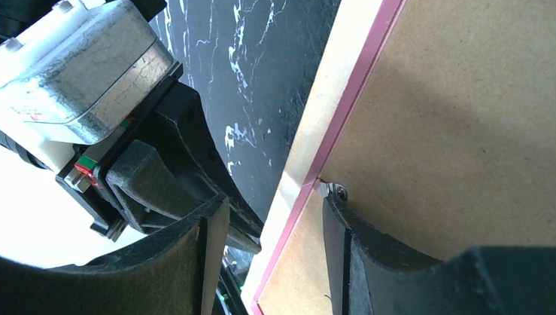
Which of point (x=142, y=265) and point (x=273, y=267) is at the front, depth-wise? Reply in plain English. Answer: Checking point (x=142, y=265) against point (x=273, y=267), the one with less depth is point (x=142, y=265).
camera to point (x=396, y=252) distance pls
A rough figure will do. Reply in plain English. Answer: The distance between the lens and point (x=396, y=252) is 0.08 metres.
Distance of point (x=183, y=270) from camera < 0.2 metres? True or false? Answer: true
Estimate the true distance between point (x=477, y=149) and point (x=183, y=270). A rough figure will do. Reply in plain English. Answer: A straight line from point (x=477, y=149) to point (x=183, y=270) would be 0.09 metres long.
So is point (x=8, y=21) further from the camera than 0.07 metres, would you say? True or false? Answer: true
